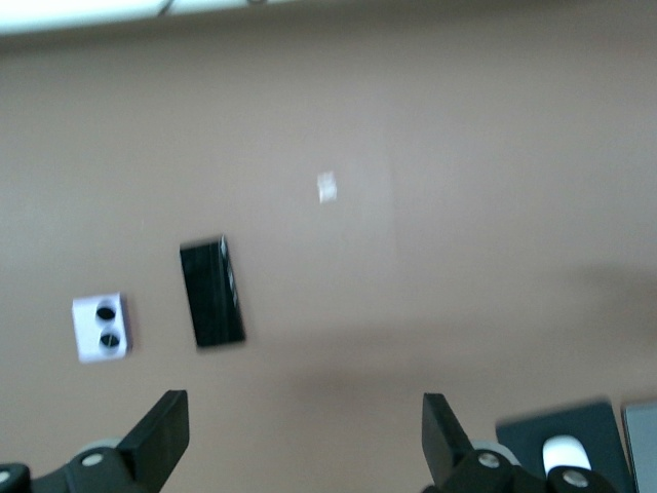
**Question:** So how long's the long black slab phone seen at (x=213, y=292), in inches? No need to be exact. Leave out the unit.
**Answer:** 6

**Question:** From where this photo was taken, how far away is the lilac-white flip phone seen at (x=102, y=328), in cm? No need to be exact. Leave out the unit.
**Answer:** 58

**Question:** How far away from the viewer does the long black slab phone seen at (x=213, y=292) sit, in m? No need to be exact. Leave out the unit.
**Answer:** 0.58

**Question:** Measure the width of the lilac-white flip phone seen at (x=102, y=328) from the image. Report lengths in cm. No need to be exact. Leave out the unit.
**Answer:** 8

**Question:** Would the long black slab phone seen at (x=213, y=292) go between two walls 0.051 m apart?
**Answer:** no

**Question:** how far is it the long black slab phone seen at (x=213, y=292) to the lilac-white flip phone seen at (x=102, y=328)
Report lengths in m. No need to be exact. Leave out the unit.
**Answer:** 0.17

